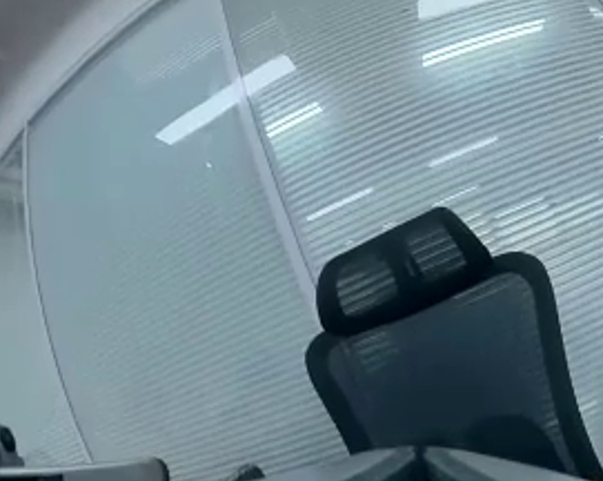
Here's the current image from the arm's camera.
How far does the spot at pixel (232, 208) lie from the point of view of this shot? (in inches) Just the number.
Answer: 37.7
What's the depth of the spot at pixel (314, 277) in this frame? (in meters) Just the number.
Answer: 0.832
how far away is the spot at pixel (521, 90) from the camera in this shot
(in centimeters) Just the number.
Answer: 69.1
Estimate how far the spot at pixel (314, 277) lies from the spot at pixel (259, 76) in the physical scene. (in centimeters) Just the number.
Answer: 61.3
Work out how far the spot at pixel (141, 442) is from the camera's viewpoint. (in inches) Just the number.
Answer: 40.2
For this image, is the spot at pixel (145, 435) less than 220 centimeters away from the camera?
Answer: Yes
